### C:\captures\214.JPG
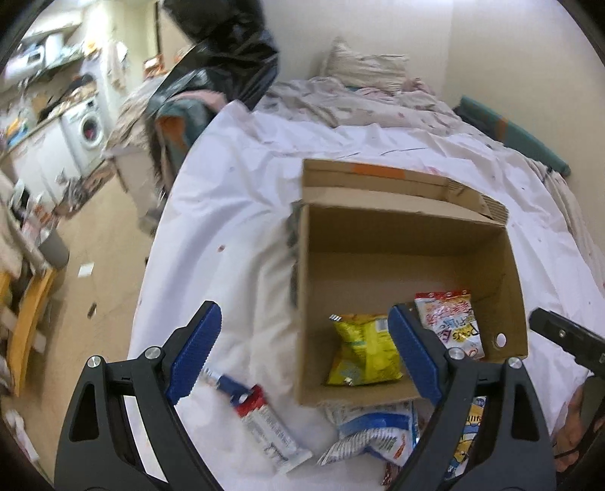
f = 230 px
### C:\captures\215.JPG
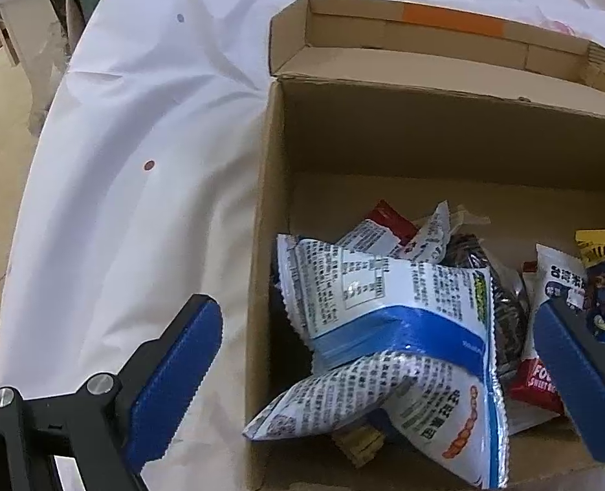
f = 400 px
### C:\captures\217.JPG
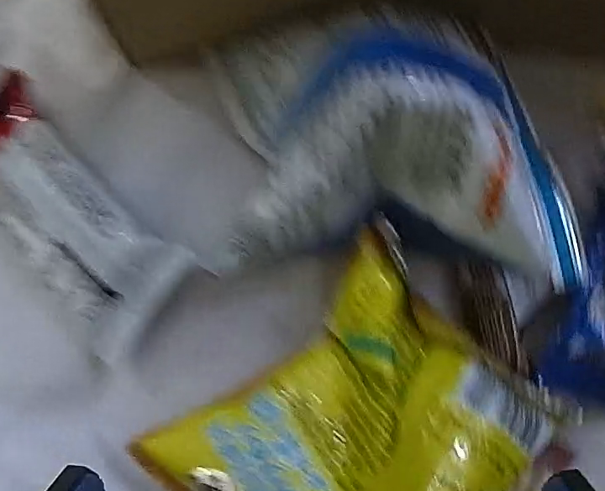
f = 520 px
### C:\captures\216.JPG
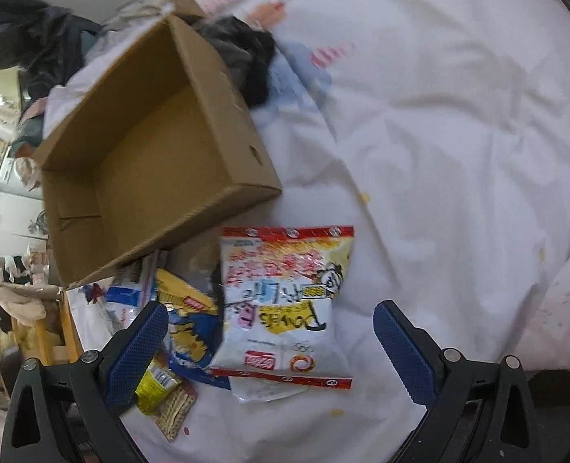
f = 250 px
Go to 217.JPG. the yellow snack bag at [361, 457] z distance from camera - 11cm
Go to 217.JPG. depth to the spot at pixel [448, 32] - 14cm
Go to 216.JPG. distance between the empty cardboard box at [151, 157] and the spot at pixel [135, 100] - 8cm
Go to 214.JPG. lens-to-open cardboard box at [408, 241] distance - 28cm
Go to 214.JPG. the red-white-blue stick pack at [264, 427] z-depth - 18cm
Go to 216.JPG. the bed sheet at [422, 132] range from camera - 16cm
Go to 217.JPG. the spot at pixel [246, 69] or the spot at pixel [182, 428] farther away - the spot at pixel [246, 69]
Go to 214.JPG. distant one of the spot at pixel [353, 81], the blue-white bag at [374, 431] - the spot at pixel [353, 81]
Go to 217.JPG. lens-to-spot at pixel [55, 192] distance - 15cm
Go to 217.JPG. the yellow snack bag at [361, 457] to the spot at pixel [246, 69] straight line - 12cm
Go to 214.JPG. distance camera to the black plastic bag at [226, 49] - 61cm
